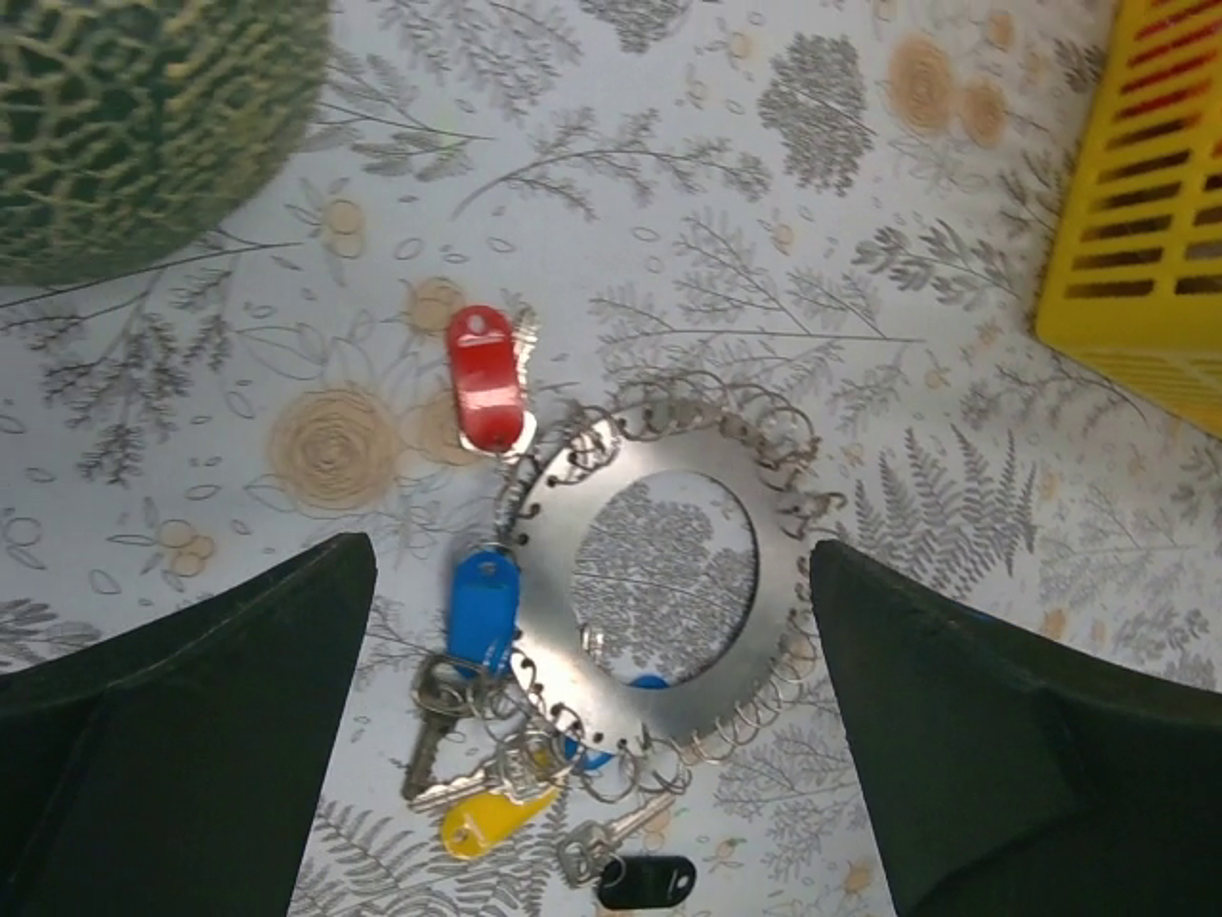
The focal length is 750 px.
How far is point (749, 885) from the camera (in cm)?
33.5
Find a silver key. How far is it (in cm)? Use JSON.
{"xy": [587, 849], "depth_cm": 29.3}
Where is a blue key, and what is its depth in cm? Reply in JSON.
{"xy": [485, 587], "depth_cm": 24.9}
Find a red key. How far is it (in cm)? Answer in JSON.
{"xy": [489, 400], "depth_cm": 25.0}
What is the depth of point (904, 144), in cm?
32.2
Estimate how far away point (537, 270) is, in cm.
25.7
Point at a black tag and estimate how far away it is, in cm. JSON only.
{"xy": [638, 883], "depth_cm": 30.3}
